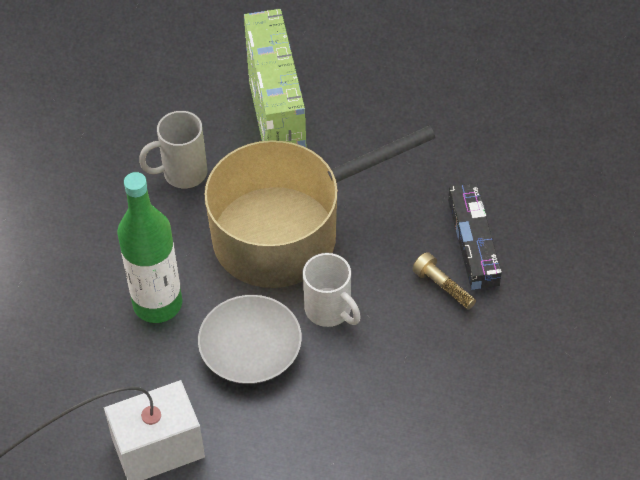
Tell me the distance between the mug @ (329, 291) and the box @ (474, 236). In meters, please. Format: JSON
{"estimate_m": 0.27}

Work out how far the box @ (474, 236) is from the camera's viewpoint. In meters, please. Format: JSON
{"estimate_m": 2.37}

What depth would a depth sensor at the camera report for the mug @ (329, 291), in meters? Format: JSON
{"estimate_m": 2.25}

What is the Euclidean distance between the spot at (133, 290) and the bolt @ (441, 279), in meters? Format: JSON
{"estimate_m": 0.46}

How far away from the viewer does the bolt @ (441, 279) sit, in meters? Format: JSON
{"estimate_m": 2.34}

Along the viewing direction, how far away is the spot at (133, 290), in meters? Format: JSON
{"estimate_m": 2.28}

